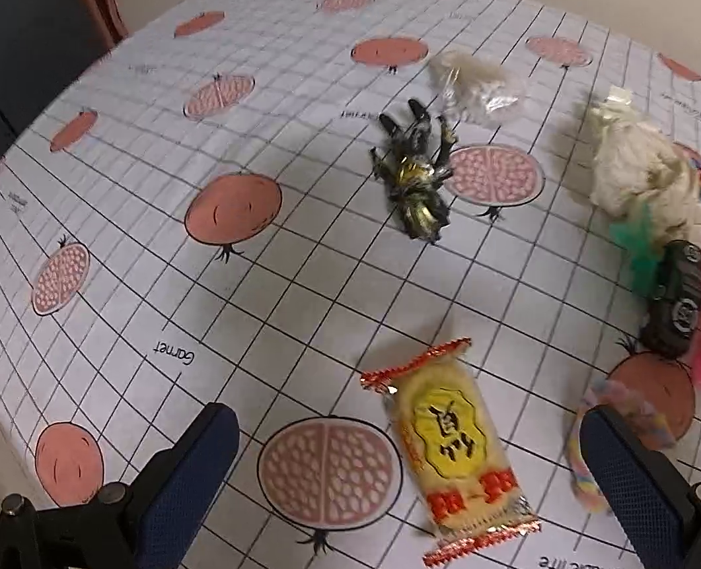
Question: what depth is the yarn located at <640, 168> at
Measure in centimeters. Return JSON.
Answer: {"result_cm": 19.7}

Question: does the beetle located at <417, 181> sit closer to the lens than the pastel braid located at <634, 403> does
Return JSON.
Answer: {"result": false}

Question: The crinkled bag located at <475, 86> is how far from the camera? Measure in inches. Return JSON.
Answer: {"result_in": 10.4}

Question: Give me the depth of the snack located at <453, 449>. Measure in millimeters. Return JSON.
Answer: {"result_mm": 158}

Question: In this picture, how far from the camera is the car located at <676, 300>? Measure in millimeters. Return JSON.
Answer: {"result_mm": 168}

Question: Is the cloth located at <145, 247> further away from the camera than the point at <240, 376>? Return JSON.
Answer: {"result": true}

